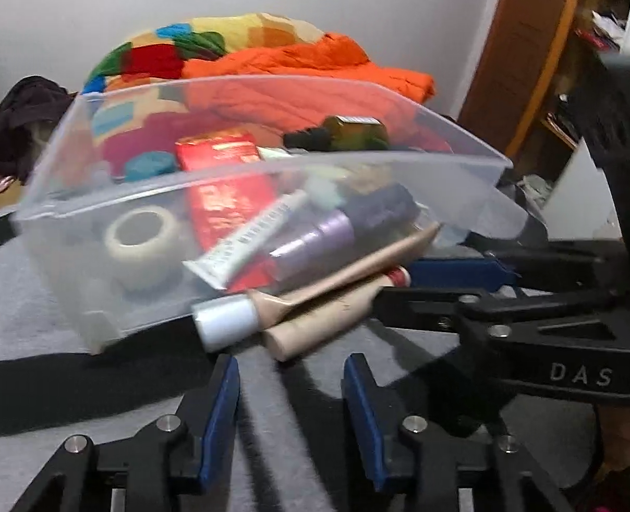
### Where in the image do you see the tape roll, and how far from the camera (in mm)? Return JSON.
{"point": [143, 247], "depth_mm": 99}

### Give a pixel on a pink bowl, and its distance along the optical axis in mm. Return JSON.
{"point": null, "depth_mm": null}

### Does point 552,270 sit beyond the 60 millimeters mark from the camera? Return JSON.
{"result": true}

